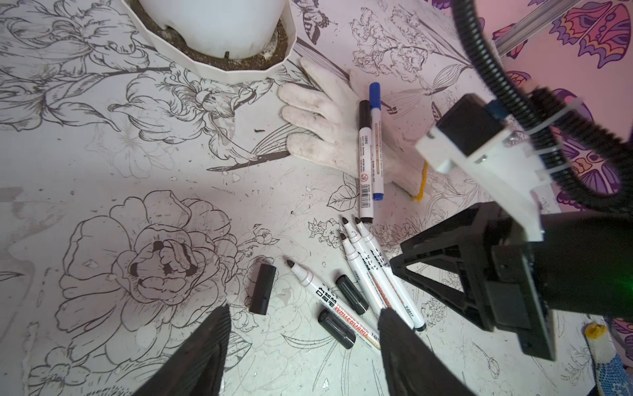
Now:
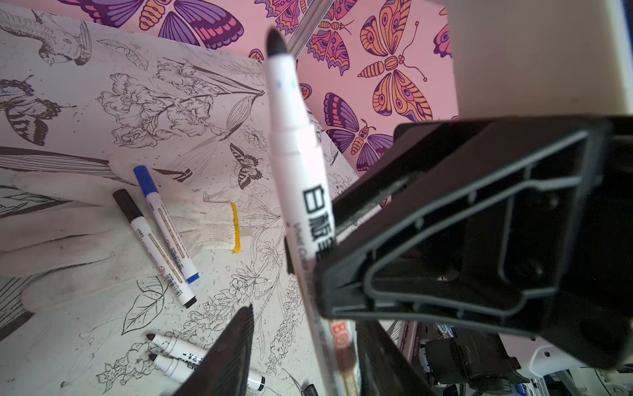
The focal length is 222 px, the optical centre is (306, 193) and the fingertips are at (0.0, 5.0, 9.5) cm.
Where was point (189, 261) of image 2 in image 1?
[381, 179]
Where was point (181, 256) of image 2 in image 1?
[376, 172]
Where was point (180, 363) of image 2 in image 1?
[359, 257]
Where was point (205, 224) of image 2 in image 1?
[399, 160]
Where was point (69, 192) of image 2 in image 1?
[325, 83]
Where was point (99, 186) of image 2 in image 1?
[340, 88]
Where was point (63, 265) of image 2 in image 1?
[313, 130]
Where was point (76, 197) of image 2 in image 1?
[327, 89]
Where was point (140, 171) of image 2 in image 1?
[374, 87]
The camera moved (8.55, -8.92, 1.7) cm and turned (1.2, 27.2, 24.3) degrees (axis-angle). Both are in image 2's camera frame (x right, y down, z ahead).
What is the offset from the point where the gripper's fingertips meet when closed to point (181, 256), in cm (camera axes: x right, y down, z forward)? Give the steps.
Match in image 1: (376, 172)
Lens distortion: small
With the camera's turn undone = (376, 172) rotated by (-1.2, -27.2, -24.3) degrees = (258, 173)
Parallax in y = 173 - 256 = -83 px
Pixels from centre = 173 - 193 = -20 px
Depth = (focal length * move down - pixels from centre * move ahead) / parallax = (222 * (-8.92) - (-20) * 1.7) / (-83) = (-1980.24 - (-34)) / (-83) = -1946.24 / (-83) = 23.4 cm
Right of the camera ~ -13.1 cm
Down from the camera ~ 6.2 cm
Offset = (right, down, depth) - fingertips = (-13.1, 6.2, 23.4) - (0.0, 5.0, 9.5) = (-13.1, 1.2, 13.9) cm
Between the fingers? no
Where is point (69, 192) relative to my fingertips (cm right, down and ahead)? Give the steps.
Match in image 1: (325, 83)
Lens distortion: small
With the camera's turn undone = (325, 83) rotated by (-1.2, -27.2, -24.3) degrees = (164, 101)
Parallax in x = 164 - 69 = 95 px
Pixels from centre = 164 - 306 = -142 px
Depth = (focal length * move right - pixels from centre * move ahead) / parallax = (222 * 8.55 - (-142) * 1.7) / 95 = (1898.1 - (-241.4)) / 95 = 2139.5 / 95 = 22.5 cm
Right of the camera = (x - centre x) * depth / focal length = (69 - 306) * 22.5 / 222 = -24.0 cm
Down from the camera = (y - centre y) * depth / focal length = (192 - 193) * 22.5 / 222 = -0.1 cm
Offset = (right, down, depth) - fingertips = (-24.0, -0.1, 22.5) - (0.0, 5.0, 9.5) = (-24.0, -5.1, 13.0) cm
Between the fingers? no
